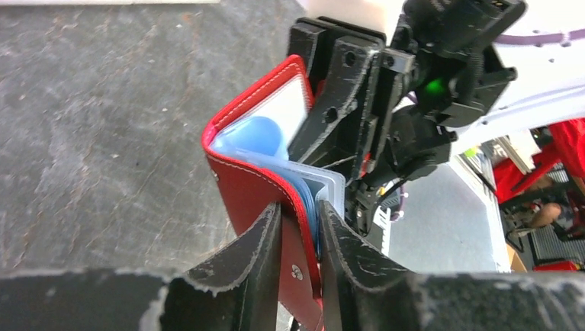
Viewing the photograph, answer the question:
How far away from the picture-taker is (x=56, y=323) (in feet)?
0.10

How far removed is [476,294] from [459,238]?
71.7cm

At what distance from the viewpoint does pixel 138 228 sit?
272 mm

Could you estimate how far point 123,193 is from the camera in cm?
27.6

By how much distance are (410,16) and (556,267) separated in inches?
159.61

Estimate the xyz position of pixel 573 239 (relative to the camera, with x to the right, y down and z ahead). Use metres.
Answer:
(2.713, 0.716, 3.051)

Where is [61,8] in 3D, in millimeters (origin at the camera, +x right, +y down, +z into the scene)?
(-210, -143, 305)

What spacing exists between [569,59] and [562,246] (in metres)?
3.83

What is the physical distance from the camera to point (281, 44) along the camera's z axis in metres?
0.52

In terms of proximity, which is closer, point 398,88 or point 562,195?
point 398,88

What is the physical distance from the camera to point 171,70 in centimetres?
35.9

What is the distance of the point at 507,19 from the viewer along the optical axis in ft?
0.75

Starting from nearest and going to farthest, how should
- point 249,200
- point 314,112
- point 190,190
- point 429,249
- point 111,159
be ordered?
point 249,200 → point 314,112 → point 111,159 → point 190,190 → point 429,249

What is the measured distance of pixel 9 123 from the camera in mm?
244

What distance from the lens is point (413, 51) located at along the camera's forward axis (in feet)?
0.83

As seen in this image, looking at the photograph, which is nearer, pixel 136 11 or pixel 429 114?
pixel 429 114

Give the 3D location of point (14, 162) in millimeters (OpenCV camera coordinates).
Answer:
(-195, -2, 236)

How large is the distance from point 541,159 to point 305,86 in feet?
4.80

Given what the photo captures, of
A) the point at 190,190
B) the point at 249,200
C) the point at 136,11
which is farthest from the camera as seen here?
the point at 136,11

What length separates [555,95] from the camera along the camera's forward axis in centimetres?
34.5

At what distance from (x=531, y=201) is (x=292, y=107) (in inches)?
146.20

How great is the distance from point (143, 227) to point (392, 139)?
0.30 m

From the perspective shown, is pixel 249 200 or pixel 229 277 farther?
pixel 249 200
